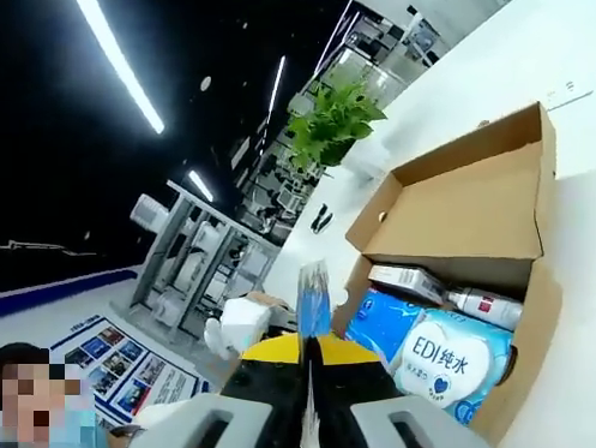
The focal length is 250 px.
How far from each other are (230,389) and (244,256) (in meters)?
2.362

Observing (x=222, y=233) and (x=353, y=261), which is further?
(x=222, y=233)

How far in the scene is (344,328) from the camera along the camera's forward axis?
0.219m

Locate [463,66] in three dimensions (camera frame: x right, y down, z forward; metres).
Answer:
(0.374, -0.354, 0.395)

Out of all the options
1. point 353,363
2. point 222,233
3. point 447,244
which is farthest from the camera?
point 222,233

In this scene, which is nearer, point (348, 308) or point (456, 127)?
point (348, 308)

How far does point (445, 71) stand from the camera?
0.488 m

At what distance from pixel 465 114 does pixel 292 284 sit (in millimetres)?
695

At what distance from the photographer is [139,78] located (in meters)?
1.842

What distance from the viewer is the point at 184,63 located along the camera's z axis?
7.402 feet

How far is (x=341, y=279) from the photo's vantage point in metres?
0.487

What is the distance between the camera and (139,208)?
7.234 ft

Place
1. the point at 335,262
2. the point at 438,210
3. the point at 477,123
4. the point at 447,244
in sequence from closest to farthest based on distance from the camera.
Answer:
the point at 447,244 < the point at 438,210 < the point at 477,123 < the point at 335,262

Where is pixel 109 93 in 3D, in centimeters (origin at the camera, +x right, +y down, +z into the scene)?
(-174.0, -119.4, 159.9)

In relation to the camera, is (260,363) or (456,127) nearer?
(260,363)

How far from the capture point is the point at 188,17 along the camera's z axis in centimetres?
173.7

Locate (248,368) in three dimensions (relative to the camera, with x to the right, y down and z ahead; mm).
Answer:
(-17, 50, 76)

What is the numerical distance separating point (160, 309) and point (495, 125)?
8.850 ft

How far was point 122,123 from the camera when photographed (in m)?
2.031

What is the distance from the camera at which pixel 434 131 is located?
0.418 meters

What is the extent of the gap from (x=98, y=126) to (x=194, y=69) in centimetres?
140.6

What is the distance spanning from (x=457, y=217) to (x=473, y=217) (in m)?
0.015

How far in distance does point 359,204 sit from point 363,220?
0.398m
